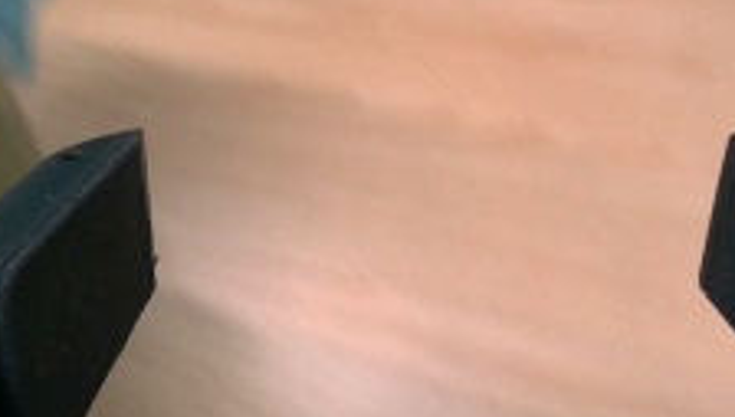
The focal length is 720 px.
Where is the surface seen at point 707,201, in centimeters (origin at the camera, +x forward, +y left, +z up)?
(26.4, -12.5, 0.3)

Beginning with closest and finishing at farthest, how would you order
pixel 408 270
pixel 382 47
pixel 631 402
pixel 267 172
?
pixel 631 402
pixel 408 270
pixel 267 172
pixel 382 47

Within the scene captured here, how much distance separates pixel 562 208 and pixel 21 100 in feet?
0.909

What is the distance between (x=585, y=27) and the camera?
34.5 centimetres

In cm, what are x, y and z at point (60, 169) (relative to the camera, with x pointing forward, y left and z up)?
(8.6, 3.7, 0.5)

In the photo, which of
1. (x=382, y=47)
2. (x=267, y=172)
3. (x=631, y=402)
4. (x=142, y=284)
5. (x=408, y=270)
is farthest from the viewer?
(x=382, y=47)

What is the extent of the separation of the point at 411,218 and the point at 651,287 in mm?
88

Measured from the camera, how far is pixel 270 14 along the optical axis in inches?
15.36

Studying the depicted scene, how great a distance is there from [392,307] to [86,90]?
214mm

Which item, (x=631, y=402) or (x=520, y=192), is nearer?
(x=631, y=402)

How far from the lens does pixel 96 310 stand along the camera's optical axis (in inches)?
3.26

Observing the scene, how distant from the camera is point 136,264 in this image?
9.4 cm

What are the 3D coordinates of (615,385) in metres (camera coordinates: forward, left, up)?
(0.222, -0.075, -0.053)

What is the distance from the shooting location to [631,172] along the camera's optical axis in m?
0.278

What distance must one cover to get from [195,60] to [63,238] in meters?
0.310

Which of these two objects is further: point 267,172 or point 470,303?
point 267,172

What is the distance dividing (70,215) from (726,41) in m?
0.325

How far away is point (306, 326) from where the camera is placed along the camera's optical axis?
0.250 metres

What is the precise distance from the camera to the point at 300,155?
1.011ft

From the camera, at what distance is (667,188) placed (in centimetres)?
27.0

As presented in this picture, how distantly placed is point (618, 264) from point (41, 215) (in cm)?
21.4

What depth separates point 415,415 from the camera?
0.224 meters
